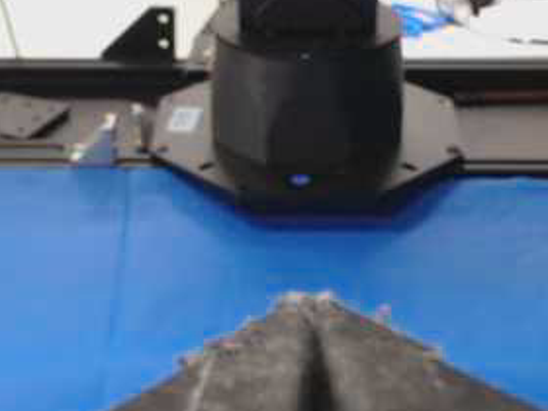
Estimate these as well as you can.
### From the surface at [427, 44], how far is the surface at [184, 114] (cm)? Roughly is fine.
38 centimeters.

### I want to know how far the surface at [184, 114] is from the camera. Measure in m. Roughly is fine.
0.87 meters.

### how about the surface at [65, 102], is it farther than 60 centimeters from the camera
Yes.

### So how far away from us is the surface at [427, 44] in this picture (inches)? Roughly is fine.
47 inches.

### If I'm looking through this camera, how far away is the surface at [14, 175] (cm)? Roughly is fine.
84 centimeters.

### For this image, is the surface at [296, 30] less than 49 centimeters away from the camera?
No.

